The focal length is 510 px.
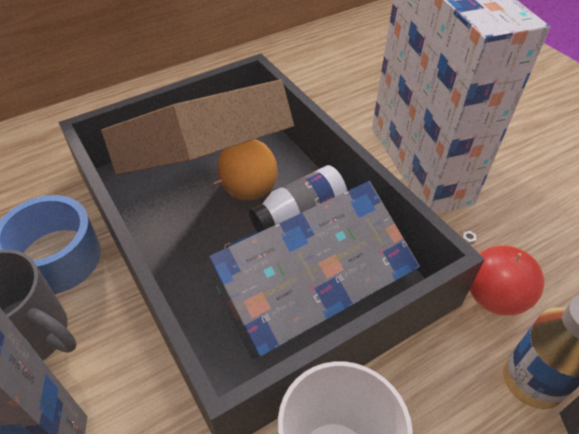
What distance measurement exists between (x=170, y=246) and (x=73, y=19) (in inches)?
13.24

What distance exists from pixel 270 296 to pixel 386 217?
0.451 feet

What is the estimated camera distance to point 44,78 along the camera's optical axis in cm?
66.9

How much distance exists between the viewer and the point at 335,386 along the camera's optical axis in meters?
0.382

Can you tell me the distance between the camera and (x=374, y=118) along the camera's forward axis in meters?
0.651

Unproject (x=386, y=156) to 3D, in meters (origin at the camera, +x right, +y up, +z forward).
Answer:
(0.119, 0.074, 0.634)

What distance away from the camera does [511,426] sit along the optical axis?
42.3 cm

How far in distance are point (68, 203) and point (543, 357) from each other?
450mm

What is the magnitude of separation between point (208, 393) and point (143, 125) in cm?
23.7

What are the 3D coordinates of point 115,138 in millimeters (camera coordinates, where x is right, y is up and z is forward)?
(-169, 76, 490)

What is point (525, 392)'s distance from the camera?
16.79 inches

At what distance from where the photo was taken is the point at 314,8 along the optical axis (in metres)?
0.834

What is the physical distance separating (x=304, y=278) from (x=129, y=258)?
0.153m

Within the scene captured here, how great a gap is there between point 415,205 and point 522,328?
151mm

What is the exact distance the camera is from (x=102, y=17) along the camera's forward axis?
658 millimetres

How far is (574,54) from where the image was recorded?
1.904 m

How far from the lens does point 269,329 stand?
429mm

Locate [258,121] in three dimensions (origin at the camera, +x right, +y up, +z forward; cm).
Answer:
(-2.9, 9.0, 47.7)
